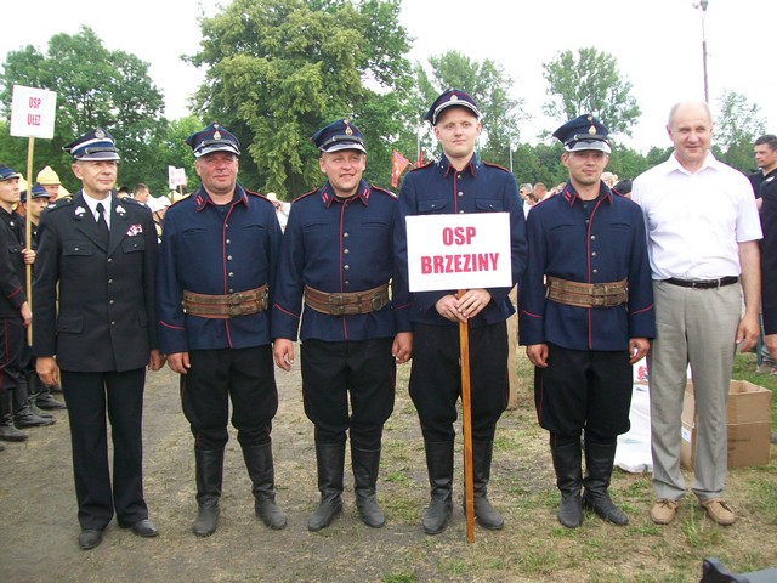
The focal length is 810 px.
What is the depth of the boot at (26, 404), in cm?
550.0
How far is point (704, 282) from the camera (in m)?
3.493
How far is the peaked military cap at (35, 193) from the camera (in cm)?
615.0
